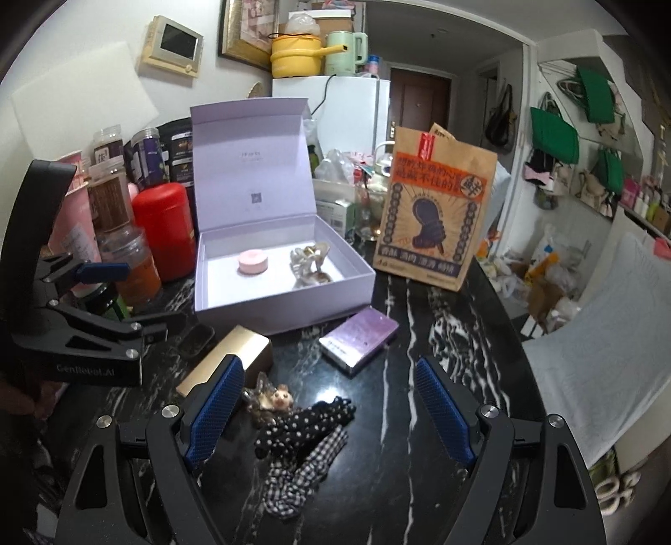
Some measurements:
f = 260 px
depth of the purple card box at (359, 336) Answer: about 292 millimeters
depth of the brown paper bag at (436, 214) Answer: about 348 millimeters
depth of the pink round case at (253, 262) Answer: about 398 millimeters
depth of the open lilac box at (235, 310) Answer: about 269 millimeters
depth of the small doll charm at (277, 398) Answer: about 199 millimeters
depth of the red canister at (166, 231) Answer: about 337 millimeters
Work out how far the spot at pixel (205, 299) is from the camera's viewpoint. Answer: about 330 millimeters
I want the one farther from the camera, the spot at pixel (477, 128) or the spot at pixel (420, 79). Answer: the spot at pixel (420, 79)
